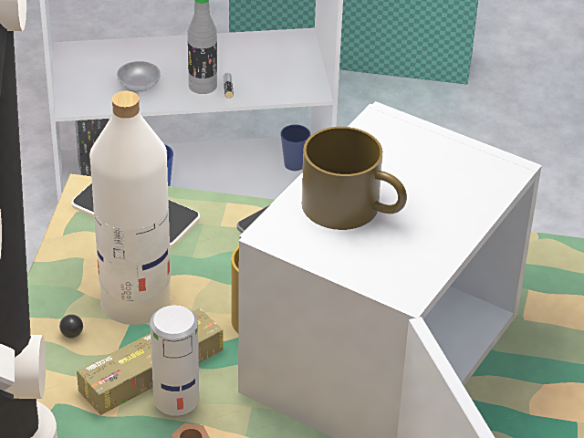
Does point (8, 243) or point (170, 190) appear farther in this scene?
point (170, 190)

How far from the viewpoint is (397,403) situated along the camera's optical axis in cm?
177.4

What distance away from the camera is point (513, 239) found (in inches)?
76.51

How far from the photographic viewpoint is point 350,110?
3.88 m

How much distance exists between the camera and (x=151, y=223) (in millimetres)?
1904

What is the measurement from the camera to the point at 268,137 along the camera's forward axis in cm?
379.5

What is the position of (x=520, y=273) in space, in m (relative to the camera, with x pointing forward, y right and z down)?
(1.969, 0.275, 0.065)

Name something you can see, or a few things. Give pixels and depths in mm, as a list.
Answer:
- ball (71, 326): 1961 mm
- bottle (130, 215): 1885 mm

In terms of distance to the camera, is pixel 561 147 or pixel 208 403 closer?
pixel 208 403

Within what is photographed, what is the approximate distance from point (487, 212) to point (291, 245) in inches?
8.86

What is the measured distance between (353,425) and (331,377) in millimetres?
68

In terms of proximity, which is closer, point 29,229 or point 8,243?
point 8,243

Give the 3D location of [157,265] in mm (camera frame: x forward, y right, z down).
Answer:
(1953, -161, 56)

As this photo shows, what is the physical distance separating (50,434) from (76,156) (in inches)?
76.43

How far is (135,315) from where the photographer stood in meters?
1.99

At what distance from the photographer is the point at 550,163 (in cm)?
374.8

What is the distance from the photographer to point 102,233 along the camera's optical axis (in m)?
1.92

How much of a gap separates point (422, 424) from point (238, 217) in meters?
0.54
